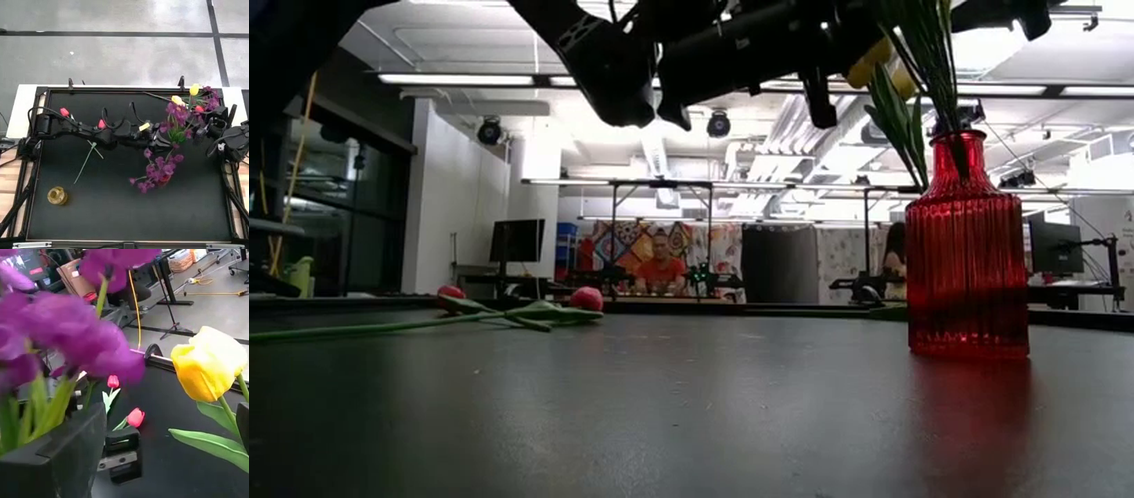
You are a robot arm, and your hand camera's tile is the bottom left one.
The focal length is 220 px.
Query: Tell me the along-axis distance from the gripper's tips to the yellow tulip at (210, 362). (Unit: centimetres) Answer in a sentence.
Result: The yellow tulip at (210, 362) lies ahead of the gripper tips, along the gripper axis, by 3.2 centimetres.
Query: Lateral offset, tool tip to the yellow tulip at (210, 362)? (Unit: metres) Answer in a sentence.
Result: The left/right displacement of the yellow tulip at (210, 362) relative to the tool tip is 0.023 metres right.
